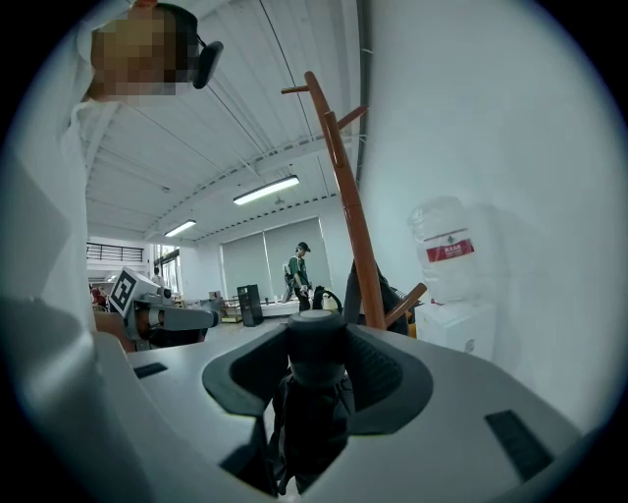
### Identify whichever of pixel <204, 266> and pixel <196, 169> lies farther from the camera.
pixel <204, 266>

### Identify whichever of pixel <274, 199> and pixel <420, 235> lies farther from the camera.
pixel <274, 199>

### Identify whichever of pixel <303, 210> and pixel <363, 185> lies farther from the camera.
pixel <303, 210>

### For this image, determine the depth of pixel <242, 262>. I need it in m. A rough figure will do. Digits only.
4.1

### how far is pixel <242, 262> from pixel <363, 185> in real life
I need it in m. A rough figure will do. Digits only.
3.8

